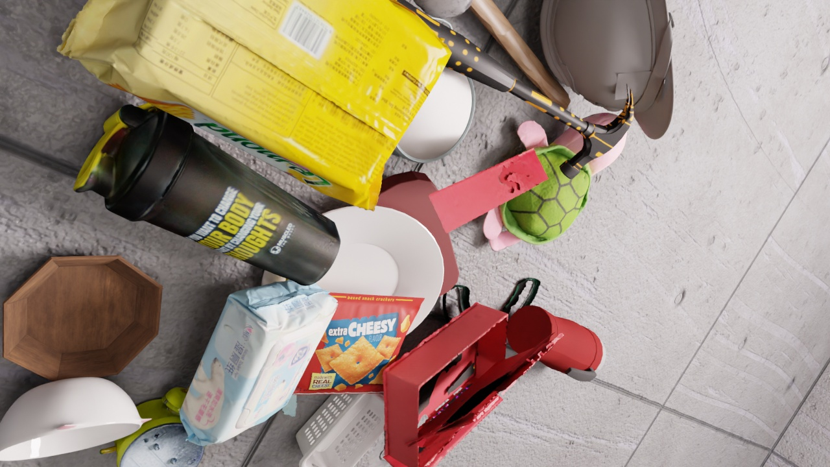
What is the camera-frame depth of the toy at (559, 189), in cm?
79.4
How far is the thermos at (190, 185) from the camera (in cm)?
52.8
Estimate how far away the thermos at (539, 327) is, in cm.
93.4
